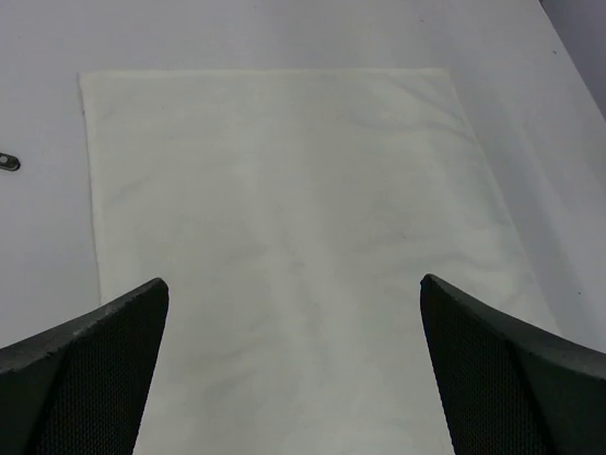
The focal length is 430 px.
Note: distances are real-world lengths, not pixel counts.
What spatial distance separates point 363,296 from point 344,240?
0.211 ft

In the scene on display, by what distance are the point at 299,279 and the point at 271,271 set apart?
0.03 metres

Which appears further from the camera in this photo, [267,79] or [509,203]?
[509,203]

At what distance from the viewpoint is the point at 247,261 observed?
1.389 ft

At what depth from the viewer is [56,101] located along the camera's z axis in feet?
1.37

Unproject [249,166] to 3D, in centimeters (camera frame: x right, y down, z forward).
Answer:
(-5.7, -6.5, 46.2)

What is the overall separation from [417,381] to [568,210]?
35.3cm

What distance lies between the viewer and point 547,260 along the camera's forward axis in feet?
1.82

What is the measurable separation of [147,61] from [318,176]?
22.8cm

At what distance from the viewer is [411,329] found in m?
0.46

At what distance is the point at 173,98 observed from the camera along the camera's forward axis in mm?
461

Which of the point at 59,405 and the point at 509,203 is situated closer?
the point at 59,405

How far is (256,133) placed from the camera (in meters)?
0.48

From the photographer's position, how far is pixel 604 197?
0.64m

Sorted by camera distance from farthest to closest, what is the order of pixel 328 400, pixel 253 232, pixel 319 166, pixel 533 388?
pixel 319 166 > pixel 253 232 > pixel 328 400 > pixel 533 388

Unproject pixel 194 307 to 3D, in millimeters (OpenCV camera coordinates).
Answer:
(-100, 74, 392)

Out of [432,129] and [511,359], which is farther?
[432,129]

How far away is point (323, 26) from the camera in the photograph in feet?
1.88

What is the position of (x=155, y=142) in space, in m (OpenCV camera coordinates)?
(-0.151, -0.087, 0.436)

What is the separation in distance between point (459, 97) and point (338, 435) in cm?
47.5

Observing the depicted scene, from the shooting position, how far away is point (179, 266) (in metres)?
0.40

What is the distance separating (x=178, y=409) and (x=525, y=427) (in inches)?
13.15

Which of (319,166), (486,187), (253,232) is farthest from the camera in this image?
(486,187)
